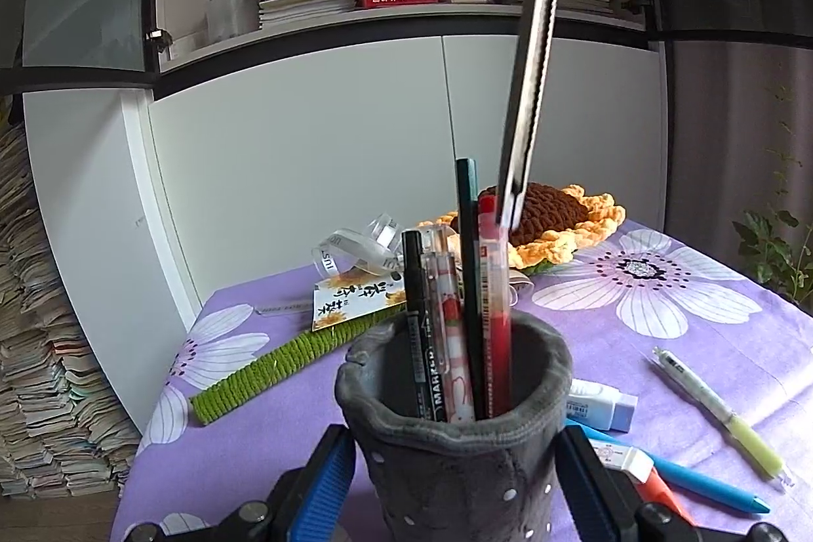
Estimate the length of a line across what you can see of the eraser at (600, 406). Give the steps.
Real span: about 2.5 cm
Edges: (593, 429), (607, 385)
Apparent span = sqrt((607 - 593)^2 + (429 - 385)^2) = 46 px
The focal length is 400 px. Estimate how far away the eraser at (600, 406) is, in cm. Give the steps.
Depth = focal length * real span / apparent span = 400 * 2.5 / 46 = 21.7 cm
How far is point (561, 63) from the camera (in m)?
0.645
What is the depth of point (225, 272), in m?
0.633
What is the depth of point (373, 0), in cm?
50.6
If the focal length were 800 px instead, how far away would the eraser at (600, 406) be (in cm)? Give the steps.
Depth = focal length * real span / apparent span = 800 * 2.5 / 46 = 43.5 cm
